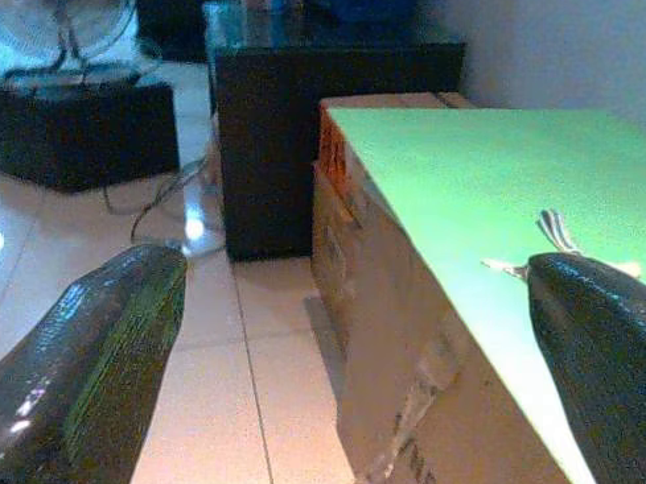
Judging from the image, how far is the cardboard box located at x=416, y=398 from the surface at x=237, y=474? 15.7in.
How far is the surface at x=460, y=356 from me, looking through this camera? 16.6in.
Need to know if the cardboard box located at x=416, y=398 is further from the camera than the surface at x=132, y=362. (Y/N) Y.
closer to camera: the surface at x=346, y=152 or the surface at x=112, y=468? The surface at x=112, y=468.
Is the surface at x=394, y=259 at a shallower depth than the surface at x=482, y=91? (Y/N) Y.
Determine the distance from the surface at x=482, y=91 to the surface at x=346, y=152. 20.9in.
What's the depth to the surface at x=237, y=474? 32.4in.
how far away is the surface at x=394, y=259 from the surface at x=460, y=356 5.8in.
